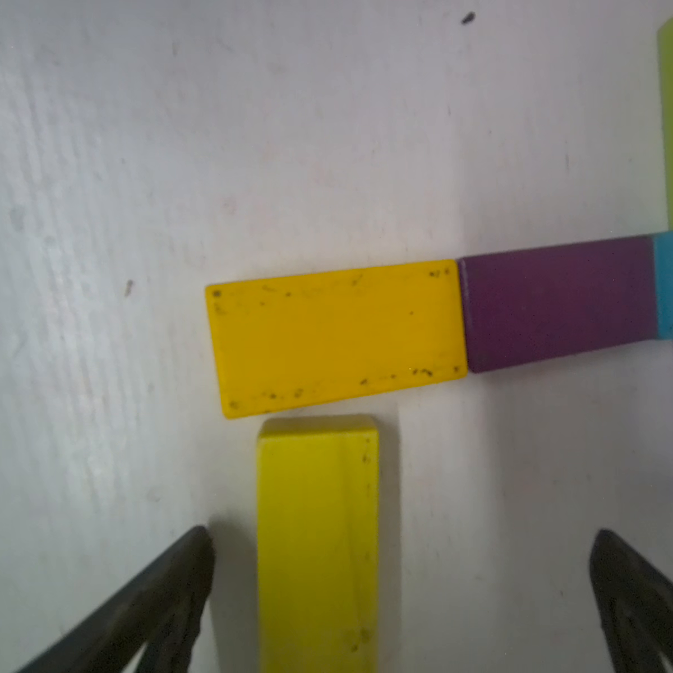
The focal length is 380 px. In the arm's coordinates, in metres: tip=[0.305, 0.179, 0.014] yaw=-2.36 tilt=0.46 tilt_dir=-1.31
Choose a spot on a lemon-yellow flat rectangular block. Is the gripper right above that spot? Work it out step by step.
Lemon-yellow flat rectangular block: at (318, 543)
Spot straight below the gripper: (382, 523)
Gap right in the image ≈ -0.018 m
Gap up in the image ≈ 0.004 m
Image right, in the arm's axes = (cos(yaw), sin(yaw)) = (cos(-2.36), sin(-2.36)) = (-0.710, -0.704)
Image up, in the arm's axes = (-sin(yaw), cos(yaw)) = (0.704, -0.710)
Move = gap right * image right + gap up * image up = -0.018 * (-0.710, -0.704) + 0.004 * (0.704, -0.710) = (0.016, 0.010) m
Target = tip + move = (0.305, 0.179) + (0.016, 0.010) = (0.321, 0.189) m
Length of the move = sqrt(0.016^2 + 0.010^2) = 0.019 m
Lined up (within 0.02 m)? 0.019 < 0.02, so yes
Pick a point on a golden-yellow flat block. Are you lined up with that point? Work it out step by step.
Golden-yellow flat block: at (335, 337)
Spot straight below the gripper: (382, 523)
Gap right in the image ≈ -0.014 m
Gap up in the image ≈ 0.049 m
Image right, in the arm's axes = (cos(yaw), sin(yaw)) = (cos(-2.36), sin(-2.36)) = (-0.710, -0.704)
Image up, in the arm's axes = (-sin(yaw), cos(yaw)) = (0.704, -0.710)
Move = gap right * image right + gap up * image up = -0.014 * (-0.710, -0.704) + 0.049 * (0.704, -0.710) = (0.044, -0.025) m
Target = tip + move = (0.305, 0.179) + (0.044, -0.025) = (0.349, 0.154) m
Length of the move = sqrt(0.044^2 + (-0.025)^2) = 0.051 m
Lined up (within 0.02 m)? 0.051 >= 0.02, so no
